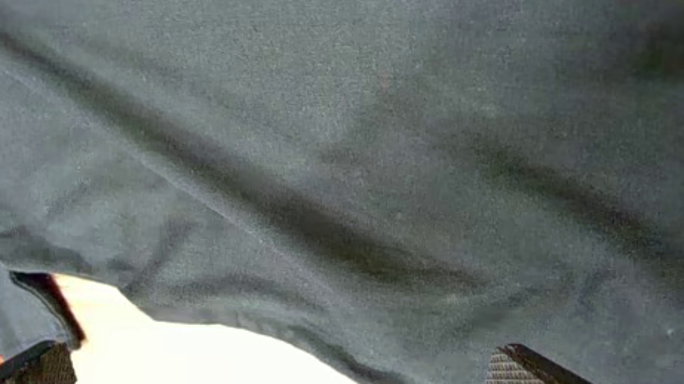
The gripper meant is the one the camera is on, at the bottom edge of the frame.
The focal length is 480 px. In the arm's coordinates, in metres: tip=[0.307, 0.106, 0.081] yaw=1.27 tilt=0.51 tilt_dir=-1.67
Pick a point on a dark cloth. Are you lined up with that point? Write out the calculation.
Dark cloth: pixel (380, 140)
Where the gripper would land: (408, 177)
Error right in the image ≈ -0.011 m
Error up in the image ≈ 0.011 m
Image right, in the arm's axes = (cos(yaw), sin(yaw)) = (cos(1.27), sin(1.27)) = (0.296, 0.955)
Image up, in the arm's axes = (-sin(yaw), cos(yaw)) = (-0.955, 0.296)
Move = error right * image right + error up * image up = -0.011 * (0.296, 0.955) + 0.011 * (-0.955, 0.296) = (-0.014, -0.007) m
Target = tip + move = (0.307, 0.106) + (-0.014, -0.007) = (0.293, 0.099) m
Distance to move = sqrt((-0.014)^2 + (-0.007)^2) = 0.016 m
Lined up (within 0.02 m)? 0.016 < 0.02, so yes
